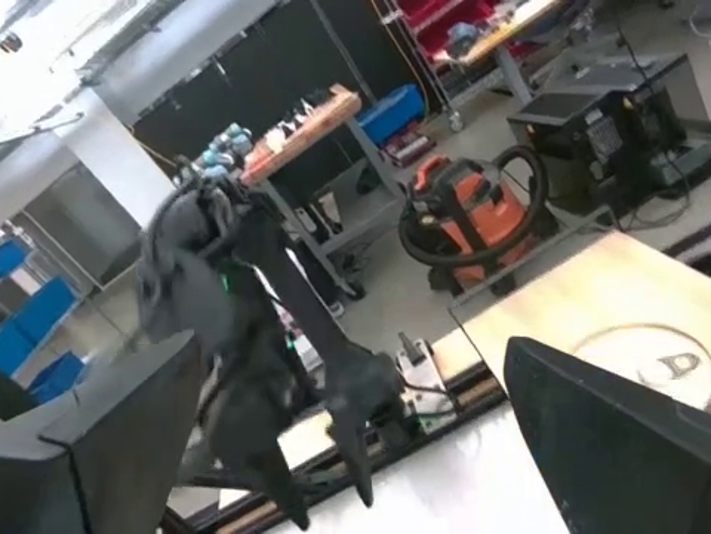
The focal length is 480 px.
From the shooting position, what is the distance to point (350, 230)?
2.781 meters

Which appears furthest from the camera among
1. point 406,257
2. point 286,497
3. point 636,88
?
point 406,257

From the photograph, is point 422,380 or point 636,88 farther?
point 636,88

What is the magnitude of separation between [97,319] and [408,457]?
193.06 inches

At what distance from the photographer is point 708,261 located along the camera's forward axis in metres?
0.612

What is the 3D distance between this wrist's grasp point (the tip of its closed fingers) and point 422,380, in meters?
0.648

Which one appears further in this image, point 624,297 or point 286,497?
point 624,297

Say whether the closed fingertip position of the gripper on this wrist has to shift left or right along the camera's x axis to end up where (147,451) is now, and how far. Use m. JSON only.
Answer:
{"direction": "left", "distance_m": 0.034}

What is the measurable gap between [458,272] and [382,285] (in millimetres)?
672

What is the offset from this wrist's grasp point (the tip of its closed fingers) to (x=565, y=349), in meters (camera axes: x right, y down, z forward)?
(0.193, 0.058, 0.353)

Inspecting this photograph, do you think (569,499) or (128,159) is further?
(128,159)

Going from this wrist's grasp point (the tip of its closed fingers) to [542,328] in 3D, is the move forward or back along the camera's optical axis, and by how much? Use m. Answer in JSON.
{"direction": "forward", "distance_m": 0.389}

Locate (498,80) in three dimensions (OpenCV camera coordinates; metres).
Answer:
(1.212, -1.594, 4.218)

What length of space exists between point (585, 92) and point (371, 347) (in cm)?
150.4

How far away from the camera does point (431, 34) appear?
394.2cm

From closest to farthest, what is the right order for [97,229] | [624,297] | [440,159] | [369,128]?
1. [624,297]
2. [440,159]
3. [369,128]
4. [97,229]

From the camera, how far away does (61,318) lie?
159.39 inches

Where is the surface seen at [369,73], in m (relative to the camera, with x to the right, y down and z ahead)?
(0.120, -1.803, 4.494)

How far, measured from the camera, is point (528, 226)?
7.192 feet

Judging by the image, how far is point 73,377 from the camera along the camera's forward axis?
4.192 meters

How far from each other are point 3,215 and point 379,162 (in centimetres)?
381.5

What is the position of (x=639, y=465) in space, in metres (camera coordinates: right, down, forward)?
(0.041, 0.028, 0.072)

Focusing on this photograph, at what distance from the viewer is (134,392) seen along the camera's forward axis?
0.070 meters

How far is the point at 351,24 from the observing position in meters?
4.322

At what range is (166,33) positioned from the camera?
4.467m

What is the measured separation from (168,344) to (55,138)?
5572mm

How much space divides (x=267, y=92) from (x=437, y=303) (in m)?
3.065
